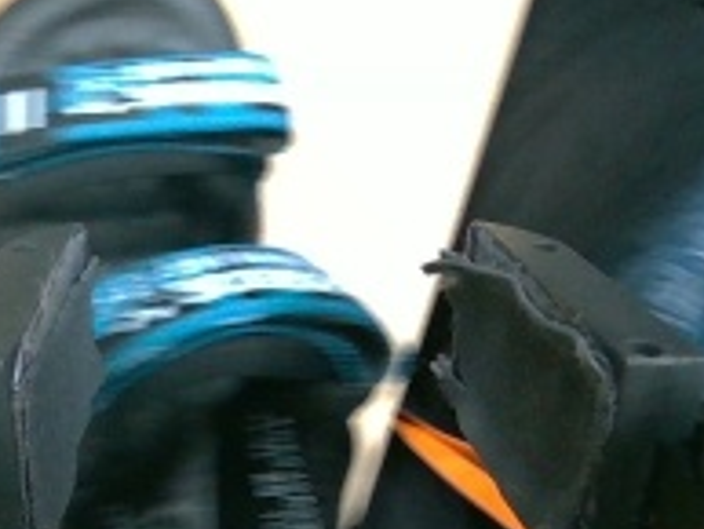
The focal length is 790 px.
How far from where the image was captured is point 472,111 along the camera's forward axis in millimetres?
245

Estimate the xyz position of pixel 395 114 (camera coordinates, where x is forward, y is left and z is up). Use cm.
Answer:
(23.4, -1.1, 4.3)

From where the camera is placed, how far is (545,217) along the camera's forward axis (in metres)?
0.34

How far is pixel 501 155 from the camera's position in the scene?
34.4 cm

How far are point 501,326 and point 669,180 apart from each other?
10.37 inches

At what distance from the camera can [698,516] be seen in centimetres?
7.9

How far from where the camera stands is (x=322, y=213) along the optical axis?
21.8 cm

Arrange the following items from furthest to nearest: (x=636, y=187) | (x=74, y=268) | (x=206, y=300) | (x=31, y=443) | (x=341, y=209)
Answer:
(x=636, y=187) → (x=341, y=209) → (x=206, y=300) → (x=74, y=268) → (x=31, y=443)

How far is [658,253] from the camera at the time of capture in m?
0.32

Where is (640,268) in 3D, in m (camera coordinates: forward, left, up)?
(0.317, -0.106, -0.002)

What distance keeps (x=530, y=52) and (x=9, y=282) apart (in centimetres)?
29.7

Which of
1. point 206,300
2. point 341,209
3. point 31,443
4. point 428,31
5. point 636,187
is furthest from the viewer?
point 636,187

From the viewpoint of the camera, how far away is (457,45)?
0.814 feet

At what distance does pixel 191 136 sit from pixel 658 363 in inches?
3.92

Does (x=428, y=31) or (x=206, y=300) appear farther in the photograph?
(x=428, y=31)

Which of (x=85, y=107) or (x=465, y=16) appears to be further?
(x=465, y=16)

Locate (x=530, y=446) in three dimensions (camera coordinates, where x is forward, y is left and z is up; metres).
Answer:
(0.098, -0.021, -0.022)

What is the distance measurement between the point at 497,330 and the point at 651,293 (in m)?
0.22

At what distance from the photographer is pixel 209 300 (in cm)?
13.3

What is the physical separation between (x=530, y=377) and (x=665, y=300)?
0.22m

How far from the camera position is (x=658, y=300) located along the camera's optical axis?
0.994 feet

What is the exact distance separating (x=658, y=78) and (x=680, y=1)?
0.162ft

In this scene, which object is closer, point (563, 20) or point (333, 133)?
point (333, 133)
